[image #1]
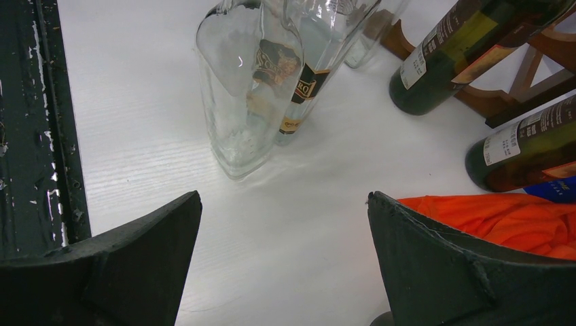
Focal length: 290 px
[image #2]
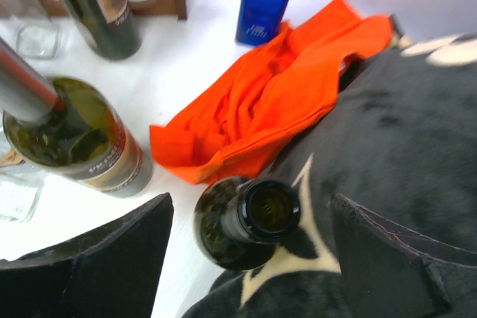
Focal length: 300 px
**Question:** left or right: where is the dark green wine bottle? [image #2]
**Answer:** Left

